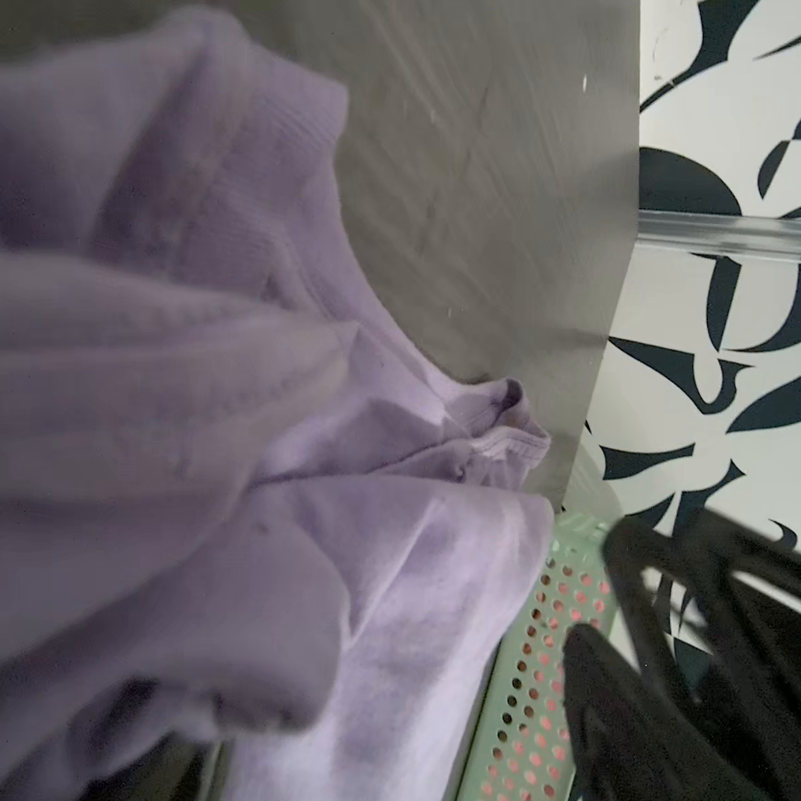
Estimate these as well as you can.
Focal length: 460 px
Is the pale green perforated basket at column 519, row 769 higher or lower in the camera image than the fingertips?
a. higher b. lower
b
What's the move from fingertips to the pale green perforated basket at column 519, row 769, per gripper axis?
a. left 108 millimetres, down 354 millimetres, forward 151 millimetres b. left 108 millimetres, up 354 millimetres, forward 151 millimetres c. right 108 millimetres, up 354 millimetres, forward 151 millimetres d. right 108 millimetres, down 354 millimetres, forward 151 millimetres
d
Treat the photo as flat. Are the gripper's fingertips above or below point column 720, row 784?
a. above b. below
a
